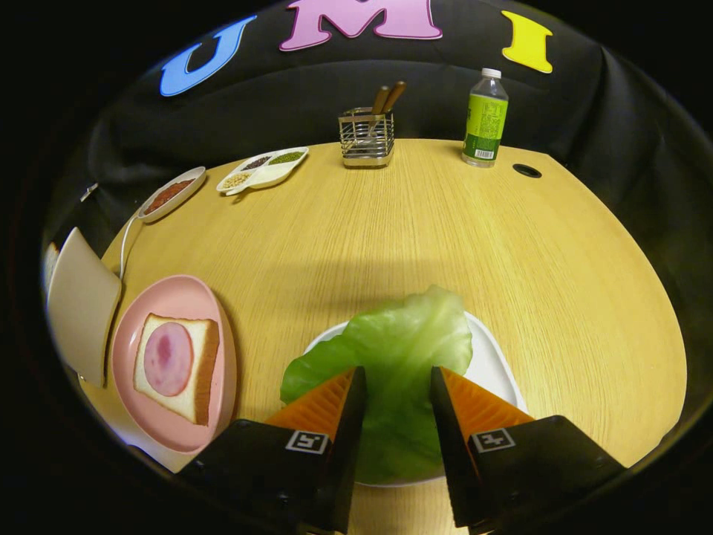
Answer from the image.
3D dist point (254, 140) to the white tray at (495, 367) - 72.6 centimeters
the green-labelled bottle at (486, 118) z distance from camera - 26.4 centimeters
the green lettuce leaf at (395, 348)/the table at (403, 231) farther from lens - the table
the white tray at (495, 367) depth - 12.9 centimeters
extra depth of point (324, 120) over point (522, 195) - 22.4 centimeters
